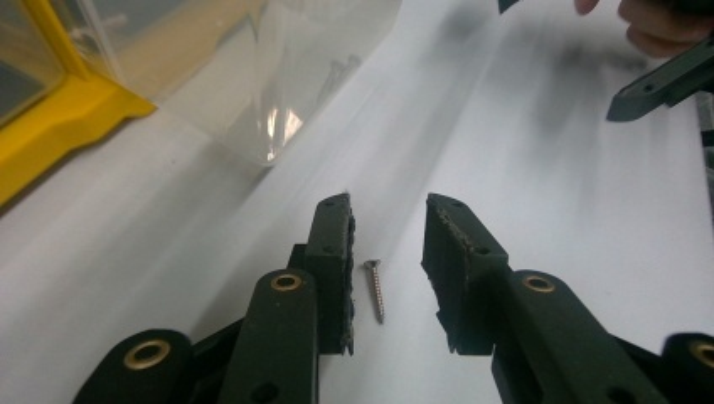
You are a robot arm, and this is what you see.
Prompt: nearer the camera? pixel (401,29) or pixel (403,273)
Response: pixel (403,273)

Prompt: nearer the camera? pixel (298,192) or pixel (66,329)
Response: pixel (66,329)

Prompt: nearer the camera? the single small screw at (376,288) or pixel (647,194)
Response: the single small screw at (376,288)

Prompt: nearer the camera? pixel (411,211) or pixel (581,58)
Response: pixel (411,211)

